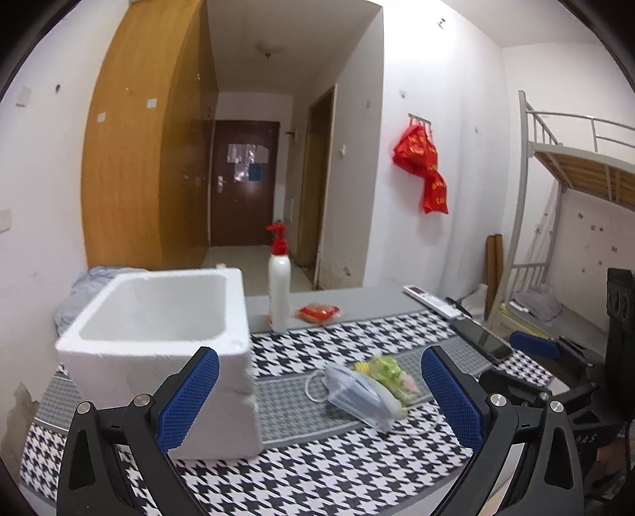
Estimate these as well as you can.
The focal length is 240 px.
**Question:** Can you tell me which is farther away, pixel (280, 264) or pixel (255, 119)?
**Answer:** That's pixel (255, 119).

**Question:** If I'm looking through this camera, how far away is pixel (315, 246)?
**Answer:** Roughly 302.2 centimeters from the viewpoint.

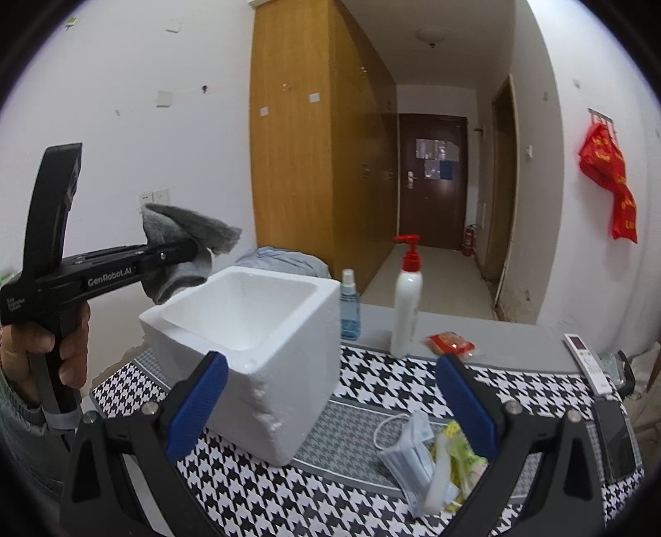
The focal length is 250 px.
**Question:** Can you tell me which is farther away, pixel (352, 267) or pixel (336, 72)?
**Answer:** That's pixel (352, 267).

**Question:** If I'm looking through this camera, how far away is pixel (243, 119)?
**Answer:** Roughly 135.3 centimeters from the viewpoint.

